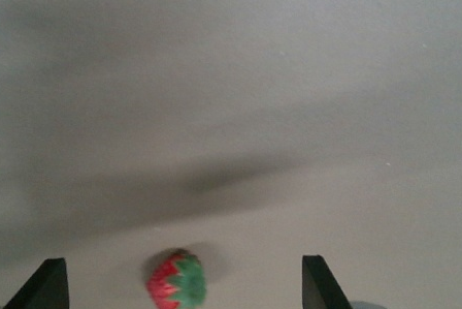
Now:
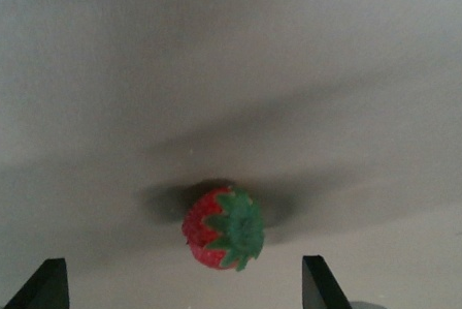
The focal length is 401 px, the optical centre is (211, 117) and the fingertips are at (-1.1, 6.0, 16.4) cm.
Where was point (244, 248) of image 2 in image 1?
[193, 299]
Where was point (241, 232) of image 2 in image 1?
[191, 287]
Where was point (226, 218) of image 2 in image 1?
[180, 278]
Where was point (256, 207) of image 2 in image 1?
[201, 269]
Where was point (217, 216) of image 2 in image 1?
[173, 276]
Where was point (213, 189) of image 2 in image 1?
[171, 256]
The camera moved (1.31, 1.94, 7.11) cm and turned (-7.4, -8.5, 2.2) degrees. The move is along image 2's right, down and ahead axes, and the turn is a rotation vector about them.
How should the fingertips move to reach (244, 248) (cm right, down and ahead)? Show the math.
Match in image 1: (193, 299)
Lens distortion: small, but the parallax is too slight for a reliable depth
Estimated depth ≈ 15.7 cm
Right of the camera = (x − centre x) × depth ÷ focal length = (244 − 211) × 15.7 ÷ 401 = 1.3 cm
Down from the camera = (y − centre y) × depth ÷ focal length = (248 − 117) × 15.7 ÷ 401 = 5.1 cm
From the fingertips = (right, down, depth) − fingertips = (1.3, 5.1, 15.7) − (-1.1, 6.0, 16.4) = (2.4, -0.9, -0.7) cm
If I closed now, would that point be between the fingertips? maybe
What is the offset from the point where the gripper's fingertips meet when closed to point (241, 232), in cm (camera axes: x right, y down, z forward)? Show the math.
Match in image 1: (191, 287)
Lens distortion: small, but the parallax is too slight for a reliable depth
Estimated depth ≈ 15.7 cm
Right of the camera = (x − centre x) × depth ÷ focal length = (241 − 211) × 15.7 ÷ 401 = 1.2 cm
Down from the camera = (y − centre y) × depth ÷ focal length = (232 − 117) × 15.7 ÷ 401 = 4.5 cm
From the fingertips = (right, down, depth) − fingertips = (1.2, 4.5, 15.7) − (-1.1, 6.0, 16.4) = (2.3, -1.5, -0.7) cm
If I closed now, would that point be between the fingertips? maybe
